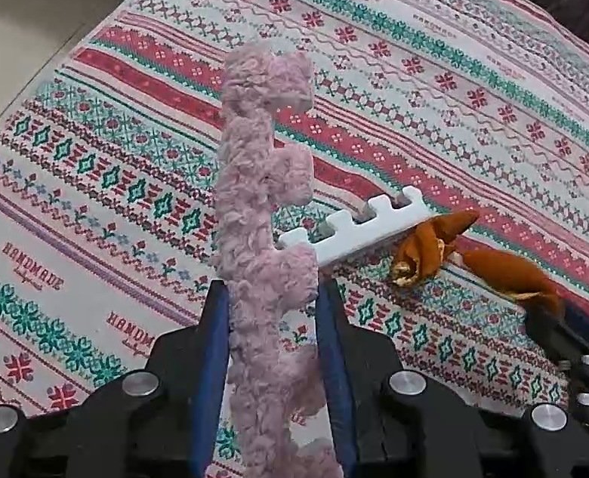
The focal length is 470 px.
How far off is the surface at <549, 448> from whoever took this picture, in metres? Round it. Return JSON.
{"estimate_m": 0.06}
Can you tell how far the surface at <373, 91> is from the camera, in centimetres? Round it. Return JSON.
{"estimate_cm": 32}
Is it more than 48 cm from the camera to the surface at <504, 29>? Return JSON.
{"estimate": false}
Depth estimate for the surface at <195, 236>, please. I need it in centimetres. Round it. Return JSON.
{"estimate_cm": 25}
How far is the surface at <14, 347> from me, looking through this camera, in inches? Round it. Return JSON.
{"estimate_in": 8}
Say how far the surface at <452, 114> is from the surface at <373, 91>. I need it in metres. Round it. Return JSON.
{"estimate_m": 0.06}
